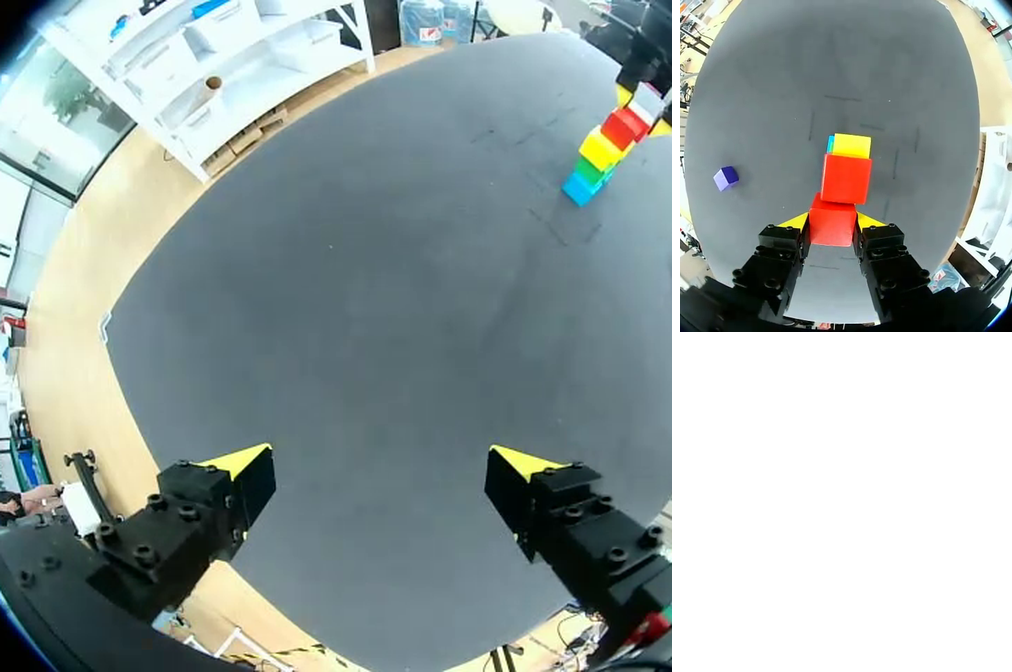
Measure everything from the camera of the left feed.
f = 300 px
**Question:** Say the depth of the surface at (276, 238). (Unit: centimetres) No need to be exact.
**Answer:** 29

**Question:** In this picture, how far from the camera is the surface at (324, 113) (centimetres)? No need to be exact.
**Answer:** 30

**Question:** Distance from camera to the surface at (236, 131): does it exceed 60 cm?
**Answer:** Yep

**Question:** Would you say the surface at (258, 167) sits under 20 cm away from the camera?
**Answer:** Nope

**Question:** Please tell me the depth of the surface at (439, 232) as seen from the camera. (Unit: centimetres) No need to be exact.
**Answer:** 25

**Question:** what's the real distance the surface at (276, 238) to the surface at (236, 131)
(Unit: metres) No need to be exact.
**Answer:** 1.35

